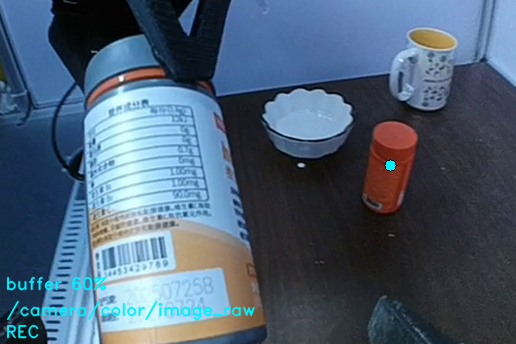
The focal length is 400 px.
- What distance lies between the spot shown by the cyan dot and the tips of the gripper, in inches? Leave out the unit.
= 15
